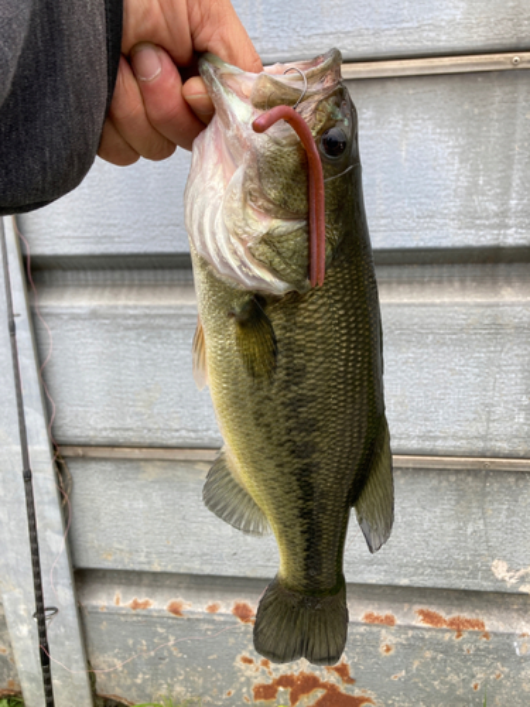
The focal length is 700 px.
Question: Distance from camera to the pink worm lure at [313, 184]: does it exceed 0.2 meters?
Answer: yes

